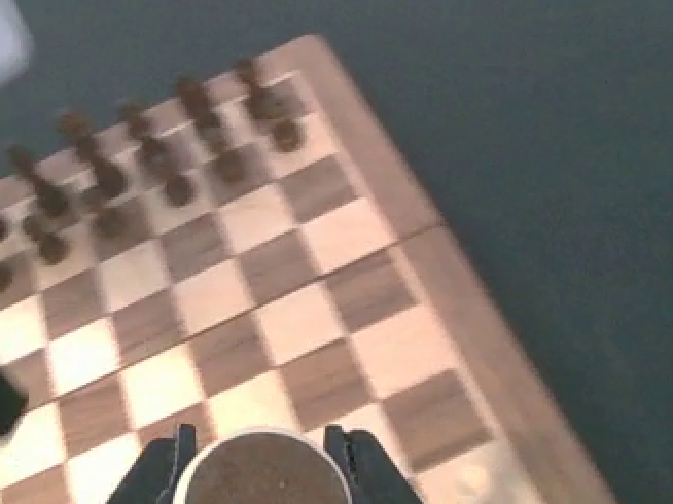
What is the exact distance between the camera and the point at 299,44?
1.366ft

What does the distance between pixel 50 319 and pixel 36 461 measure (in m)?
0.07

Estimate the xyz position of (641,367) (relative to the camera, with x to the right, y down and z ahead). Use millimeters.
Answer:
(111, 42, 315)

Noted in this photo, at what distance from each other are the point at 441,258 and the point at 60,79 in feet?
0.94

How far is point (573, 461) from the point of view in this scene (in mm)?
278

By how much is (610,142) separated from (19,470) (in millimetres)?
288

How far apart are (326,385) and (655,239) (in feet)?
0.48

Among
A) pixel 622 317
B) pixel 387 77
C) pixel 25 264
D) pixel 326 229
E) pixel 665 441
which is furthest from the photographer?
pixel 387 77

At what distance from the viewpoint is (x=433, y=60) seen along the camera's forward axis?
42.2 centimetres

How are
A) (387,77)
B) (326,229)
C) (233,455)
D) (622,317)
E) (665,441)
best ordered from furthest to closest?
(387,77), (326,229), (622,317), (665,441), (233,455)

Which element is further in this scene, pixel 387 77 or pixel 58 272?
pixel 387 77

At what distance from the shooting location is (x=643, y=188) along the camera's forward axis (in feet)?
1.17

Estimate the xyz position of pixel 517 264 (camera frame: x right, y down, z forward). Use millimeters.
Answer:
(74, 4, 348)

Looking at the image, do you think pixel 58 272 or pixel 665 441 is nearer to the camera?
pixel 665 441

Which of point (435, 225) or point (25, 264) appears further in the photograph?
point (25, 264)

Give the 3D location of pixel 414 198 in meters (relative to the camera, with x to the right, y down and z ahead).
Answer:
(0.032, -0.023, 0.347)

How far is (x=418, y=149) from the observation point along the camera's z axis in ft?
1.29

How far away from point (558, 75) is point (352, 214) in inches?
5.15

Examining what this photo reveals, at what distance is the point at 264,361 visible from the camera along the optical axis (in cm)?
32.1

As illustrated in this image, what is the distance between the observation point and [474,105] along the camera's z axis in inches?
15.72

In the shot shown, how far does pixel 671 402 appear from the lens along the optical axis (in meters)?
0.31

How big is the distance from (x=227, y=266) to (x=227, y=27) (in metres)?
0.19

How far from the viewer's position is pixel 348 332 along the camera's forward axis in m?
0.32
